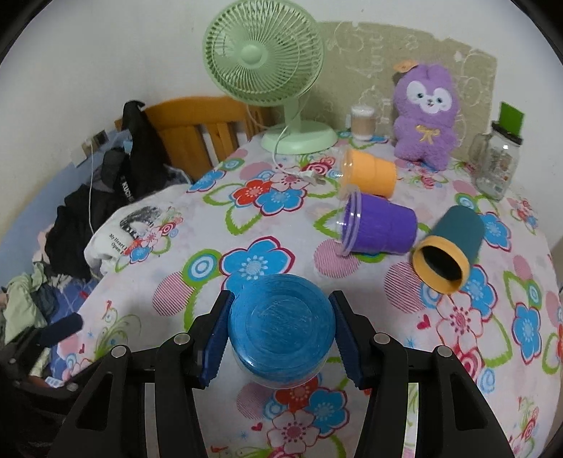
distance from camera to the purple cup at <380, 227> (cm) ... 19.7
line length the green desk fan at <279, 80> to the cotton-swab jar at <363, 122> (cm) ... 21.8
depth of the green desk fan at <279, 80> (cm) ... 30.5
lens-to-purple plush toy at <425, 119> distance (cm) ... 30.6
